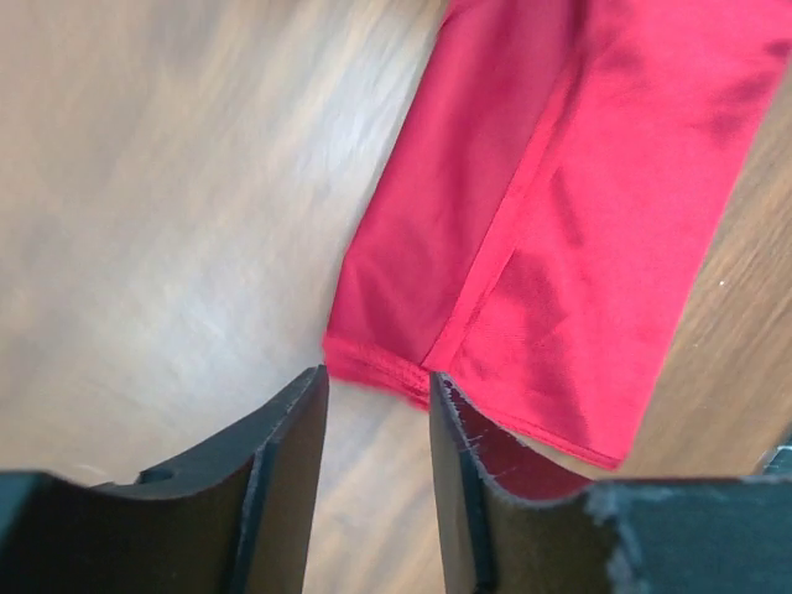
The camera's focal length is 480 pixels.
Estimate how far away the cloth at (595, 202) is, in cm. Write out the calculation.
Physical size ≈ 16.3 cm
Endpoints: (404, 124), (706, 247)
Apparent size = √((706 − 404)² + (247 − 124)²) = 326 px
Depth = focal length × physical size / apparent size = 480 × 16.3 / 326 = 24.0 cm
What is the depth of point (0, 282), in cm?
21.5
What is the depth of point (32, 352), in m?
0.220
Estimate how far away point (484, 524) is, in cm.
5.7
